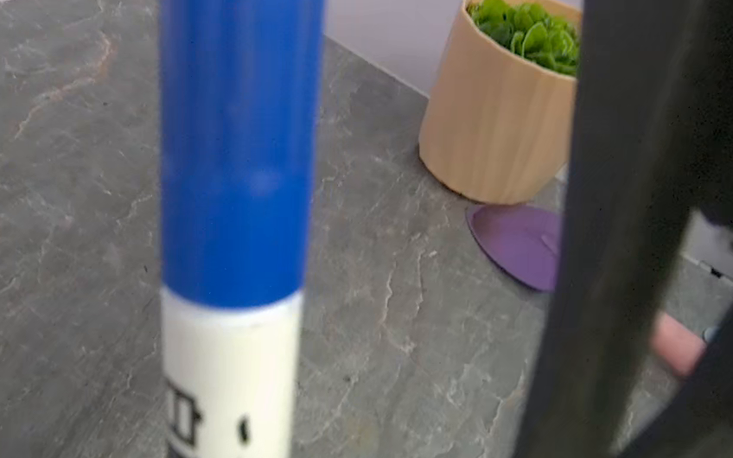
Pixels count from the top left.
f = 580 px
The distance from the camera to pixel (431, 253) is 46.9 cm.
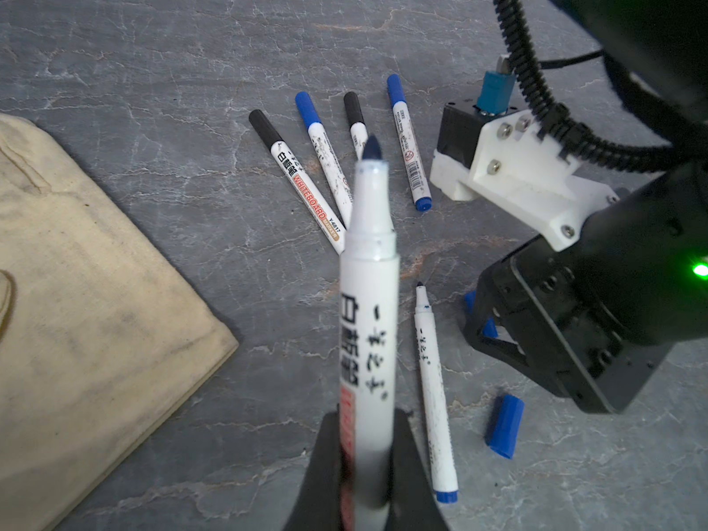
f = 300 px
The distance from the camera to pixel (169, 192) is 21.5 cm.
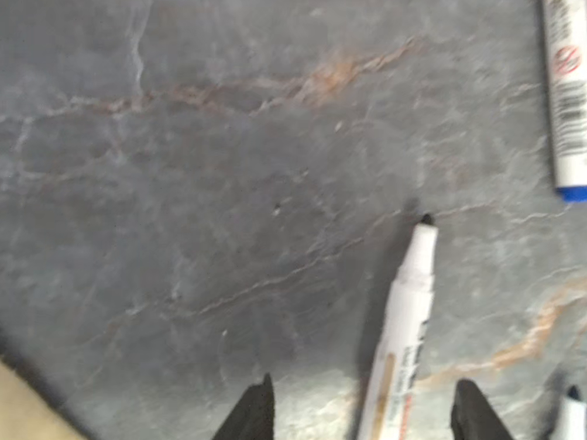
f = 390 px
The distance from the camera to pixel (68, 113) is 13.2 cm.
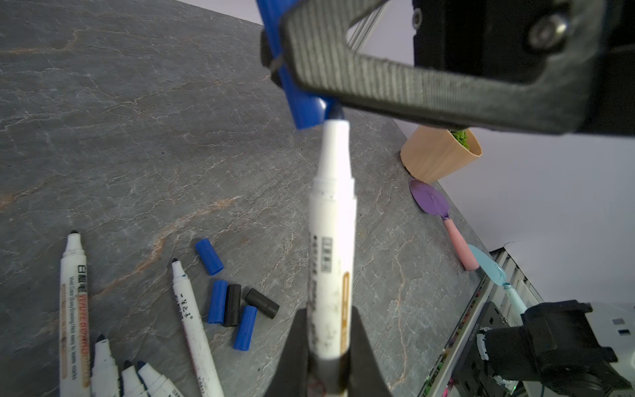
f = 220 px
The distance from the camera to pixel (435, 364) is 30.0 cm.
